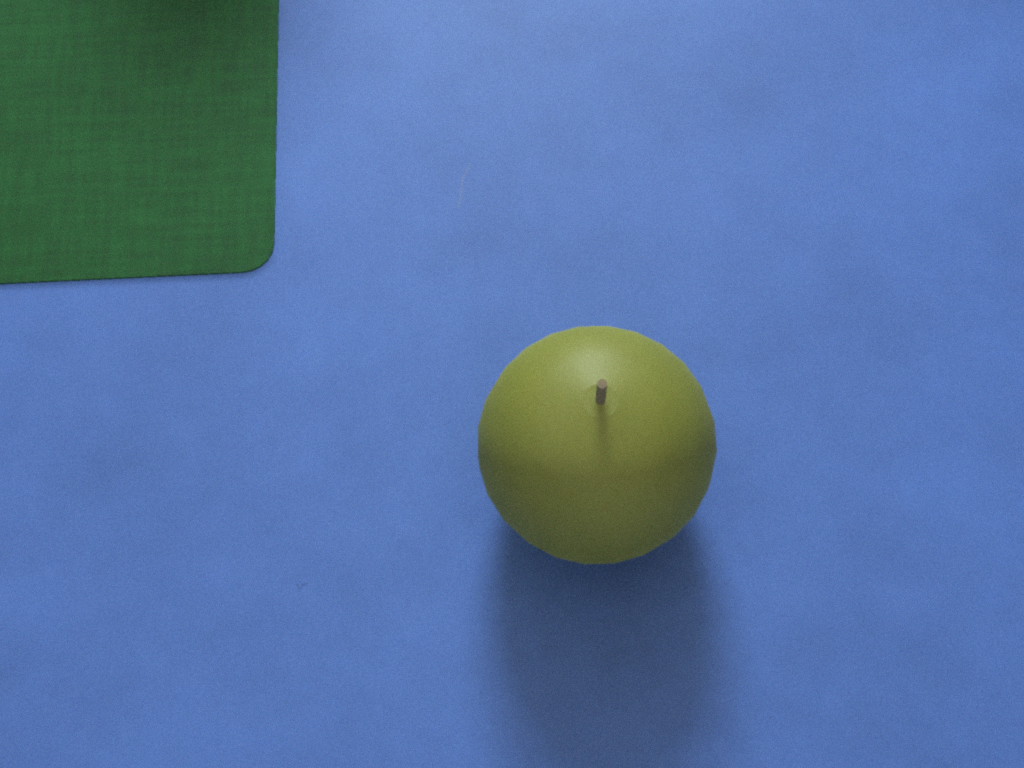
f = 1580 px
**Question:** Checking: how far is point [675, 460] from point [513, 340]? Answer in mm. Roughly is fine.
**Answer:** Roughly 87 mm

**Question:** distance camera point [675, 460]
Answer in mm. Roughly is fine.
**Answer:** Roughly 394 mm

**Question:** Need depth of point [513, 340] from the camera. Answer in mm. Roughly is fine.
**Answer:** Roughly 464 mm

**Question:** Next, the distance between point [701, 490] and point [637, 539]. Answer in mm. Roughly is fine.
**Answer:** Roughly 22 mm

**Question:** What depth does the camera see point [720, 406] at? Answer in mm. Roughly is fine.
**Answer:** Roughly 454 mm

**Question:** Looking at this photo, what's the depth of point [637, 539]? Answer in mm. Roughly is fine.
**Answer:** Roughly 400 mm

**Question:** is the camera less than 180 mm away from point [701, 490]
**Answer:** Nope

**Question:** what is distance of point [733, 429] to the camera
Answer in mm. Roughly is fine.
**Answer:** Roughly 451 mm

